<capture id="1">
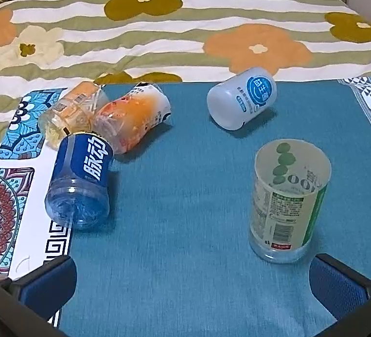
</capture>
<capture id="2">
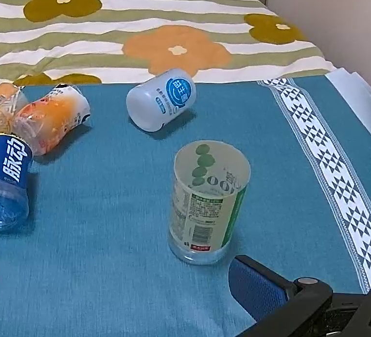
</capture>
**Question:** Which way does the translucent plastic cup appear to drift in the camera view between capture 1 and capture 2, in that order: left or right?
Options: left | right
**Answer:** left

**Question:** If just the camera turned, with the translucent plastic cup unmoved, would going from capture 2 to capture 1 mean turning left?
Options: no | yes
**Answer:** yes

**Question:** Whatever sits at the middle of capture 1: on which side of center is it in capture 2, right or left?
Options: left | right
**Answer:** left

